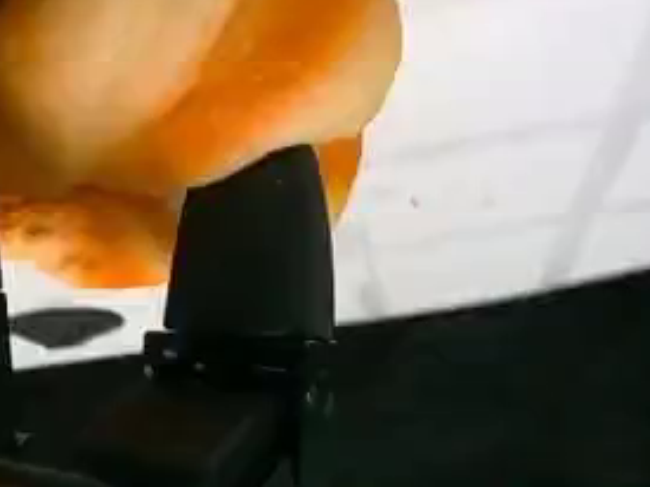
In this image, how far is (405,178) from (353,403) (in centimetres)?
52.4

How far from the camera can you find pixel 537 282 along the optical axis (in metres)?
0.486

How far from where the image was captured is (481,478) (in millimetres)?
806

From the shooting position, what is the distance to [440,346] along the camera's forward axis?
0.823 metres

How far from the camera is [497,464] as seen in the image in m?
0.806

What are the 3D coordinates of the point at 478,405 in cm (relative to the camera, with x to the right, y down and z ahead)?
(12.8, 13.9, 80.9)

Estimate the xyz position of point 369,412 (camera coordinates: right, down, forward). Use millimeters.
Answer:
(38, 149, 818)

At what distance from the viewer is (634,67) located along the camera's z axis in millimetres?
271

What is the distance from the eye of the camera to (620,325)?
0.815 metres

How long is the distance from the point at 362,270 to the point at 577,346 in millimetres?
435

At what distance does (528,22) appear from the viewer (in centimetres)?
23.8

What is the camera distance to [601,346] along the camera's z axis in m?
0.812

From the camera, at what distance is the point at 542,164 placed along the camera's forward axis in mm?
334

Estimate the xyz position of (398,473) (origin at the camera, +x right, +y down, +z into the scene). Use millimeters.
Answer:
(62, 201, 811)
